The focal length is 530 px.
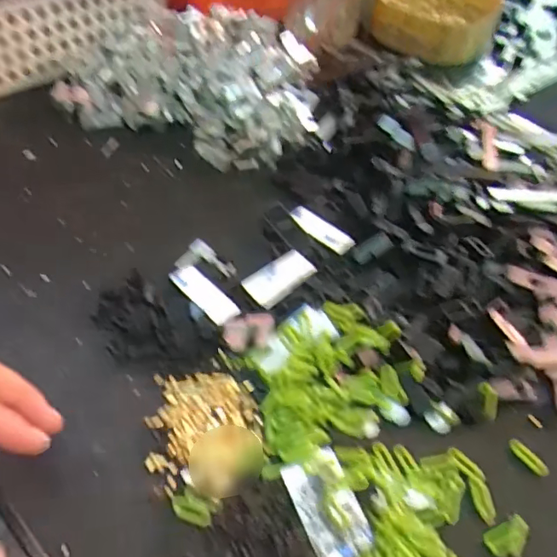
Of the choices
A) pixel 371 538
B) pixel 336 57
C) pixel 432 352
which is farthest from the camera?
pixel 336 57

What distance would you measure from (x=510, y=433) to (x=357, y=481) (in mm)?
106

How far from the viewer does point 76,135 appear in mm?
479

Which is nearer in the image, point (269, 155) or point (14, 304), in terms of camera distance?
point (14, 304)

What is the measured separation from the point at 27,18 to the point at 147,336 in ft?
1.093

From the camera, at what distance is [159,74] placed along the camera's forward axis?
481mm

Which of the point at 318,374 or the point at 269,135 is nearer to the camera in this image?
the point at 318,374

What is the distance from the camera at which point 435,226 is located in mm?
406

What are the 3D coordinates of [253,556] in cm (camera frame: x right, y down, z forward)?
(-1.2, 13.8, 26.3)

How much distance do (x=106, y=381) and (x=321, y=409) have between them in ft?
0.436

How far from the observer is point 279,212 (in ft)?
1.379

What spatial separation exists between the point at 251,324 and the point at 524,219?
24.2 cm

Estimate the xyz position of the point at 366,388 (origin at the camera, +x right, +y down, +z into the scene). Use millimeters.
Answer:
(54, 67, 323)

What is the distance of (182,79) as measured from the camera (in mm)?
491

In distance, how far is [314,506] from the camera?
0.272 meters

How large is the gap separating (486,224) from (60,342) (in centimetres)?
32.5

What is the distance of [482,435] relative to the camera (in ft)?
1.042

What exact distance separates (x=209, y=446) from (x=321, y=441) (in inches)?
2.50

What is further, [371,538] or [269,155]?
[269,155]

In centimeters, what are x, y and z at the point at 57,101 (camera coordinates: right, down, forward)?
(-20.1, -16.1, 48.2)

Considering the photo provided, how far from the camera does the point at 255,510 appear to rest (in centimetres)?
27.5

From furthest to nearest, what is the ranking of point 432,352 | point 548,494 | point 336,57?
point 336,57, point 432,352, point 548,494

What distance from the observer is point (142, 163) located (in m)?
0.464
